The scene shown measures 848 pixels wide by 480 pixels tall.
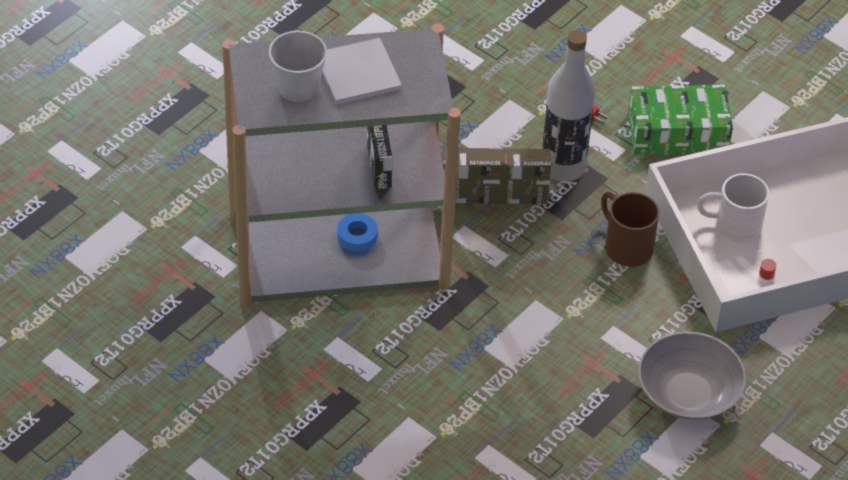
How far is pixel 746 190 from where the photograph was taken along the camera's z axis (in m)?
4.141

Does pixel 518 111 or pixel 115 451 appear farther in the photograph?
pixel 518 111

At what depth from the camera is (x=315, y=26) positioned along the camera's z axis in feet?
14.498

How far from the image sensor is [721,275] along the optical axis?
13.398 ft

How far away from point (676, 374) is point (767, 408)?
0.149m

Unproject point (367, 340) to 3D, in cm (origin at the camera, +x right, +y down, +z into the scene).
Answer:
(-8.8, 15.7, 398.2)

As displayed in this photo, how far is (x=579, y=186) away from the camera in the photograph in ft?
13.781

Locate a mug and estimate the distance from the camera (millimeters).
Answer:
[739,207], 4068 millimeters

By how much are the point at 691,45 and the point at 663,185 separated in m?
0.405

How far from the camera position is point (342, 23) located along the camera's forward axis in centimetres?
442.6

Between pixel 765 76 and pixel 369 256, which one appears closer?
pixel 369 256

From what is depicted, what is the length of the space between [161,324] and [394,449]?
0.433 meters

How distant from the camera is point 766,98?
4.341 metres

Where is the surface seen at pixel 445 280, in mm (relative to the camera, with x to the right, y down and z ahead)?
(34, 64, 4033)

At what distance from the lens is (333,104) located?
3.750 metres

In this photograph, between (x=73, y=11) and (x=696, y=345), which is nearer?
(x=696, y=345)

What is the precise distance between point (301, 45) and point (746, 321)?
0.846 m

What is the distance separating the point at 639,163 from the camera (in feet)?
13.901
